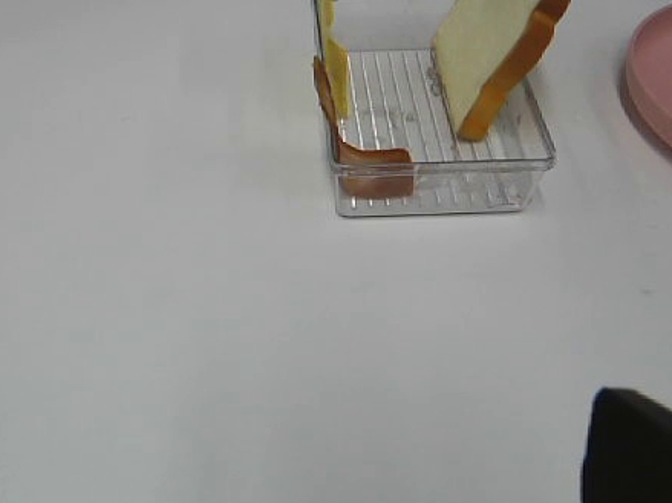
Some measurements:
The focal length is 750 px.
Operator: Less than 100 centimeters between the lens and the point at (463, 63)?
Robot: yes
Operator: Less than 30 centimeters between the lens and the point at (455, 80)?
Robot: no
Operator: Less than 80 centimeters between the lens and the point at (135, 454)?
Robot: yes
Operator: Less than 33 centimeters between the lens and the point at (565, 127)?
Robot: no
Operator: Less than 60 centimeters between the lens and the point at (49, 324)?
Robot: yes
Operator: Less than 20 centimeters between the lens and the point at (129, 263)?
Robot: no
